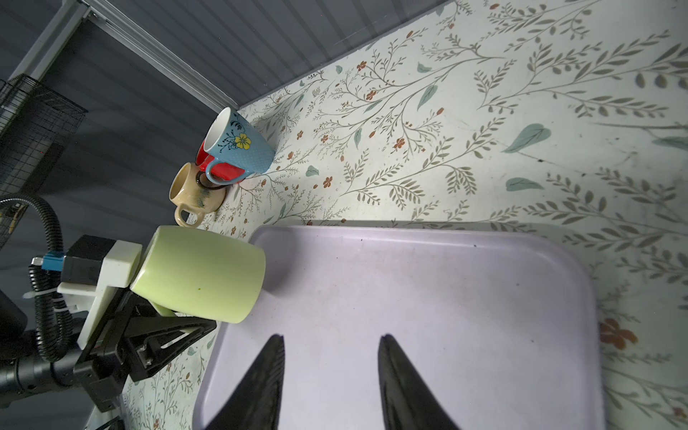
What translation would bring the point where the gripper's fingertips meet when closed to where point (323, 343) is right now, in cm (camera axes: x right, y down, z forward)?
(-0.7, 7.6, 14.9)

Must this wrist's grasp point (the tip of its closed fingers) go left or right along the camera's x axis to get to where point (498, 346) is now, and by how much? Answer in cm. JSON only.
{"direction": "right", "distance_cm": 11.1}

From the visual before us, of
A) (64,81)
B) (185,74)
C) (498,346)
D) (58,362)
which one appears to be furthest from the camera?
(185,74)

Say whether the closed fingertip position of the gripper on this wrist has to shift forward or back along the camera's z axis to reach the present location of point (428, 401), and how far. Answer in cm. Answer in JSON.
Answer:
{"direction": "back", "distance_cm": 3.3}

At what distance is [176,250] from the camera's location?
21.9 centimetres

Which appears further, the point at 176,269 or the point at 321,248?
the point at 321,248

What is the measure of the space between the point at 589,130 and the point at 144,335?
0.414 meters

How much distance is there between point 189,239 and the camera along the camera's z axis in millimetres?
230

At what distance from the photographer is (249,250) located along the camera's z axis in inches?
10.38

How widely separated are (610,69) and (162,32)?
81.9 cm

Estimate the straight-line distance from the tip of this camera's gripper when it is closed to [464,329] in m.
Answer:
0.128

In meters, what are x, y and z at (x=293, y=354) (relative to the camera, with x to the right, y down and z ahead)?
(-0.041, 0.148, 0.263)

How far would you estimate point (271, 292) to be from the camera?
0.323 meters

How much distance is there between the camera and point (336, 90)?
1.341 ft

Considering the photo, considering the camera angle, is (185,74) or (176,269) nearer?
(176,269)

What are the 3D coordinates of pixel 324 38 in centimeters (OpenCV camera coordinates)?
(-1.4, -31.0, 46.5)

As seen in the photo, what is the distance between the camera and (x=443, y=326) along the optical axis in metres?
0.183

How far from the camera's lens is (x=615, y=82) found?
0.171 m

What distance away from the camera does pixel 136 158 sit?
0.636 metres

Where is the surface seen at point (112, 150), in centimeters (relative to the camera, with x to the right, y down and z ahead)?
(-54.7, -13.9, 60.2)

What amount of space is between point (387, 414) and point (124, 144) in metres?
0.798

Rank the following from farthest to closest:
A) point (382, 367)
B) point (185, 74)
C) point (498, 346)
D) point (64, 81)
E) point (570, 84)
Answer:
point (185, 74) → point (64, 81) → point (570, 84) → point (498, 346) → point (382, 367)

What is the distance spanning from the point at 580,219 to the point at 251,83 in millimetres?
722

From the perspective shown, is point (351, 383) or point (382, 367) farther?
point (351, 383)

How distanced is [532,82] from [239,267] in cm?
31.4

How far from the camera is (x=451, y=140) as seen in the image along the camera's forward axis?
23.7cm

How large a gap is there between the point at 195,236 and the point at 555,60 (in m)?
0.354
